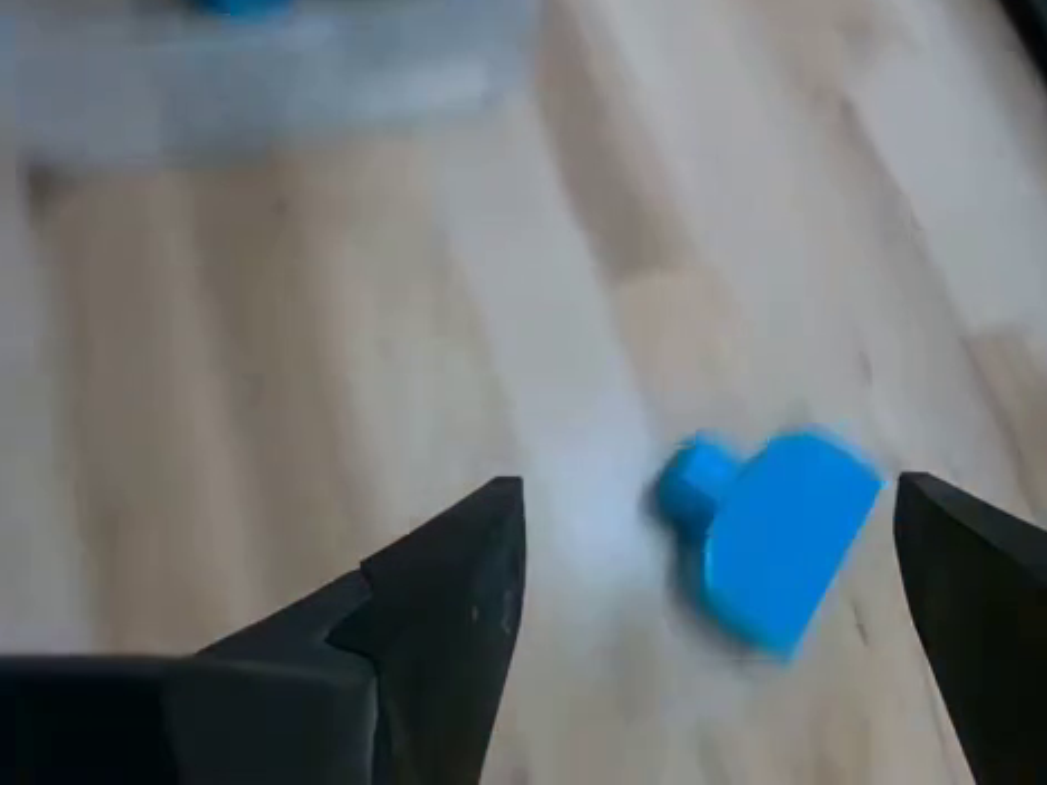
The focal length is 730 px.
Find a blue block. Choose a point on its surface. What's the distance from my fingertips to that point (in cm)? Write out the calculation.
Where the fingertips would meet: at (705, 510), depth: about 10.9 cm
Blue block: at (770, 528), depth: about 21.4 cm
Ahead = object depth - fingertip depth = 21.4 - 10.9 = 10.5 cm
Right of the fingertips: about 2.9 cm
Down from the fingertips: about 2.3 cm
Total distance = sqrt(ahead^2 + right^2 + down^2) = sqrt(10.5^2 + 2.9^2 + 2.3^2) = 11.1 cm
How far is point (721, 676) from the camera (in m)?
0.23
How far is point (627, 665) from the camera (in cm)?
22.4
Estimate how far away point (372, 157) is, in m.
0.26
